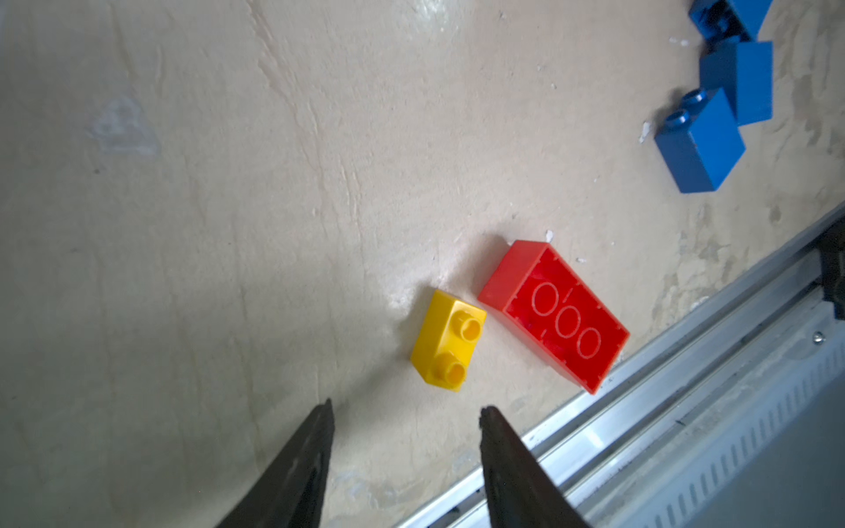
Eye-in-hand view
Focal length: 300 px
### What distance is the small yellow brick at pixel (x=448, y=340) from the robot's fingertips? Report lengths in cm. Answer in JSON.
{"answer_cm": 3.0}

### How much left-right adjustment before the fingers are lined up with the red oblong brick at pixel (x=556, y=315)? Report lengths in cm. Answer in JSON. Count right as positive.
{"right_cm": 5.9}

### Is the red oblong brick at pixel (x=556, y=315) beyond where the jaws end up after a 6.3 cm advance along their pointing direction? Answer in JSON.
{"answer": false}

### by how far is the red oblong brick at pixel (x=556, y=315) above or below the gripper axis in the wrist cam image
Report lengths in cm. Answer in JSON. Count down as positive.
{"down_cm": -1.3}

